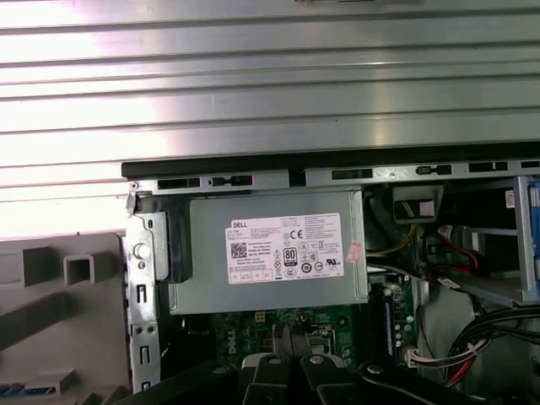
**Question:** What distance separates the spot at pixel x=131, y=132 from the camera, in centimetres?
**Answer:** about 38.2 centimetres

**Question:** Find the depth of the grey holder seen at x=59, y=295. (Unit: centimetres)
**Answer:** about 36.0 centimetres

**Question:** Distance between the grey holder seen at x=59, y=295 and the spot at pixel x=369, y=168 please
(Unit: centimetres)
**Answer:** about 34.7 centimetres

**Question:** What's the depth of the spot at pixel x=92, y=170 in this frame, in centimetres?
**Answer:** about 38.0 centimetres

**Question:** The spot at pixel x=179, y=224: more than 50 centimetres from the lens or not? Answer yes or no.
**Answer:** no

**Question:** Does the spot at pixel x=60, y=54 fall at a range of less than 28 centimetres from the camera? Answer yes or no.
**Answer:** no

